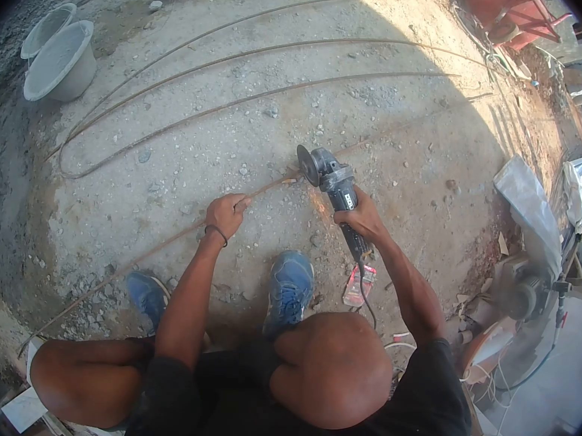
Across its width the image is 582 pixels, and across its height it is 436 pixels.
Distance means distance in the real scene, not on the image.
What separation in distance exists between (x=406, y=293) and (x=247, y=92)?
59.3cm

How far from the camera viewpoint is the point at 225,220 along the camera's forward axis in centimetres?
45.1

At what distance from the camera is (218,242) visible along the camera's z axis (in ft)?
1.44

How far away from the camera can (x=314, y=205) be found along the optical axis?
583 millimetres

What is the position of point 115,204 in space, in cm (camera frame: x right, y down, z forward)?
(-43.6, -3.8, 45.1)

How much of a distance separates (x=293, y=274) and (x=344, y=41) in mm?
710

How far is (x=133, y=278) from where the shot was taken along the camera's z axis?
1.532ft

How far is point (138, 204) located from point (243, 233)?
0.28 metres

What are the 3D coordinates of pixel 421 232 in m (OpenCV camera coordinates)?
(0.418, 0.043, 0.655)

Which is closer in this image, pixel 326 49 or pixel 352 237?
pixel 352 237

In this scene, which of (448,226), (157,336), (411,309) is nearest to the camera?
(157,336)

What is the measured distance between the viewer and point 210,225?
455 mm

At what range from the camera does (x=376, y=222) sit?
1.441 feet

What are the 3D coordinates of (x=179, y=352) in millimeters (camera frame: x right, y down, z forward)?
(-156, 188, 255)

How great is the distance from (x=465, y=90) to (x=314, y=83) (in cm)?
72.7

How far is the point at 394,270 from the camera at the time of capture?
0.41 m

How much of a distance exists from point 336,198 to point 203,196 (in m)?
0.30

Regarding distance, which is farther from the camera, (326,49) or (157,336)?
(326,49)

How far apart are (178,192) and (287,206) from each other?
270mm

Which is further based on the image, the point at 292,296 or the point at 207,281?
the point at 292,296

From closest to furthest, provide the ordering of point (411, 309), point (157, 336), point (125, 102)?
1. point (157, 336)
2. point (411, 309)
3. point (125, 102)

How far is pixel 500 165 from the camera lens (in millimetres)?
727

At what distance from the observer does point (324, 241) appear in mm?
595
